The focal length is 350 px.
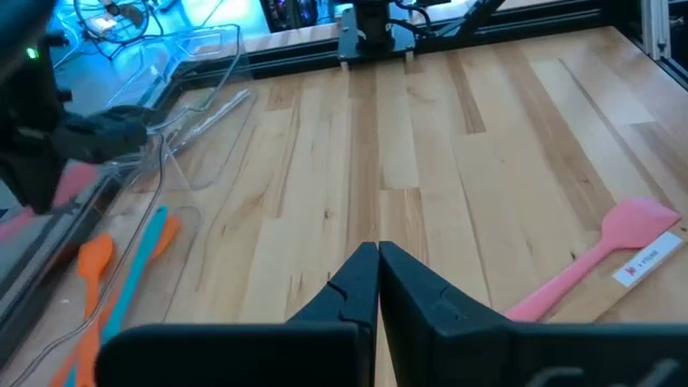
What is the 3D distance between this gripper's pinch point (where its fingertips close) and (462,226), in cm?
24.8

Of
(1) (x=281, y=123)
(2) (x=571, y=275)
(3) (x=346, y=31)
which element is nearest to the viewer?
(2) (x=571, y=275)

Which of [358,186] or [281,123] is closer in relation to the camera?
[358,186]

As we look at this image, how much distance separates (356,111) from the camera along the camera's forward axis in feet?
1.624

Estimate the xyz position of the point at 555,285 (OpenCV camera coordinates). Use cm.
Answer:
(16.9, 7.2, 28.0)

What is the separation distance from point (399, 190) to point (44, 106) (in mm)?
311

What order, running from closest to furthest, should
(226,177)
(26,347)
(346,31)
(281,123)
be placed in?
(26,347), (226,177), (281,123), (346,31)

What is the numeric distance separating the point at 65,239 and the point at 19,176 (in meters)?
0.177

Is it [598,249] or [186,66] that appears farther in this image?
[186,66]

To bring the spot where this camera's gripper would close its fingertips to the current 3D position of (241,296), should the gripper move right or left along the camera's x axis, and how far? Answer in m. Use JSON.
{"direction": "left", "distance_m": 0.109}

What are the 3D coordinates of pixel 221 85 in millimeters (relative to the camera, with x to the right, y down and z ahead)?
(-215, -193, 601)

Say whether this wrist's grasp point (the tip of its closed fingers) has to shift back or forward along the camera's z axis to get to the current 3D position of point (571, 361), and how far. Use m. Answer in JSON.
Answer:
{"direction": "back", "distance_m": 0.074}

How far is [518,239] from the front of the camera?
0.316m

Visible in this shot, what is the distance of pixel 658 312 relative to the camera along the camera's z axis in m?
0.254

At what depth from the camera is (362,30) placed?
1.829 ft

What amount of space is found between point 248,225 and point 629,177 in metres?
0.392

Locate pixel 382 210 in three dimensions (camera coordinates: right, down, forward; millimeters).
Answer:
(38, 14, 367)

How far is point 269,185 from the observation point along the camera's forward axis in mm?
426

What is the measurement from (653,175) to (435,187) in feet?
0.673

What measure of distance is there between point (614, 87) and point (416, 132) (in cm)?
25.1

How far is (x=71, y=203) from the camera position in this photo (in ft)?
1.483

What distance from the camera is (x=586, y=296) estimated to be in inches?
10.64

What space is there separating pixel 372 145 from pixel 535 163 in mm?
185

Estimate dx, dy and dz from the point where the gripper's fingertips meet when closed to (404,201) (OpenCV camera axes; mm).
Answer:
(52, -14, 260)

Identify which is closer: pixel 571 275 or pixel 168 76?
pixel 571 275

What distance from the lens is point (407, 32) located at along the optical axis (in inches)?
22.52

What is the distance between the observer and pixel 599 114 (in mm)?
402
